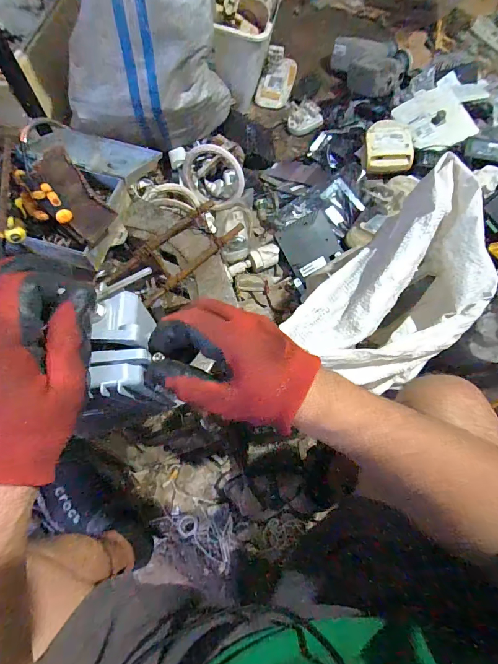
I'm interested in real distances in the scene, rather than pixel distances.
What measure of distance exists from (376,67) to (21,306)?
47.89 inches

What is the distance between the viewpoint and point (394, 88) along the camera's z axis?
107.7 centimetres

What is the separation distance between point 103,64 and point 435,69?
97.9 centimetres

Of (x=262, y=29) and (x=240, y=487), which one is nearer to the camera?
(x=240, y=487)

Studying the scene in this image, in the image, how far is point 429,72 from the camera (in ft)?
3.544

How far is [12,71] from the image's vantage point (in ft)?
2.565

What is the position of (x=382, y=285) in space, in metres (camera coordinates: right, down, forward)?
(0.186, -0.064, 0.482)

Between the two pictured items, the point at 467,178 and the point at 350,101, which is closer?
the point at 467,178

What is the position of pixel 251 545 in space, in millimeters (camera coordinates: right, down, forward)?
(5, 470, 761)

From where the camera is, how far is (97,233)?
51.5 centimetres

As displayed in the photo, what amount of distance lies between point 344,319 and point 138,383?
1.072 ft

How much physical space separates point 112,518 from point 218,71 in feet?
3.983

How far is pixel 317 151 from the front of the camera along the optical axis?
3.583 feet

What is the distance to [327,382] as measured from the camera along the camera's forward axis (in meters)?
0.280

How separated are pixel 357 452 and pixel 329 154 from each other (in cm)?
104.3

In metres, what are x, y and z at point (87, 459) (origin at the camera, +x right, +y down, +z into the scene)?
(-0.312, 0.245, 0.664)

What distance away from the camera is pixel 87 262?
0.535 m

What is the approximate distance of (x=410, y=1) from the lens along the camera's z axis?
1236mm

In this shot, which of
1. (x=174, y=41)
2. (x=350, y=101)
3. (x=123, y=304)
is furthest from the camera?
(x=350, y=101)

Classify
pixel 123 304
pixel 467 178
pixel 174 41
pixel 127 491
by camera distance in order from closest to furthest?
pixel 123 304 → pixel 467 178 → pixel 127 491 → pixel 174 41

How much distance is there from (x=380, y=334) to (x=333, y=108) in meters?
0.928

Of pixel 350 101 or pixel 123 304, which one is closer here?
pixel 123 304

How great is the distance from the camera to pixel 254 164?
1.081m
